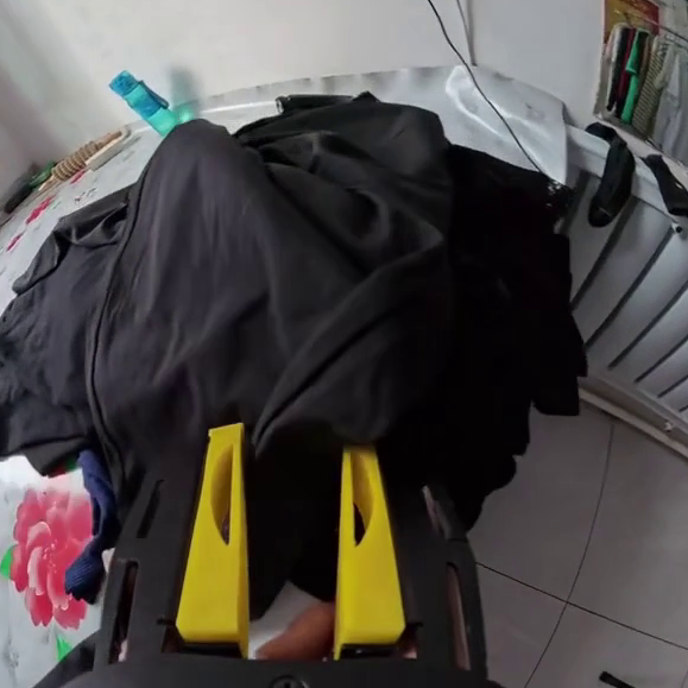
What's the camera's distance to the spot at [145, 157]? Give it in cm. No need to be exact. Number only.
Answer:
104
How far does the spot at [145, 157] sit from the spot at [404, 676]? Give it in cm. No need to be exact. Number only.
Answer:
146
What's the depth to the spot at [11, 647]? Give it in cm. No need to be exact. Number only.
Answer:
19
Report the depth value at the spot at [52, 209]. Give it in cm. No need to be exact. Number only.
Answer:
107
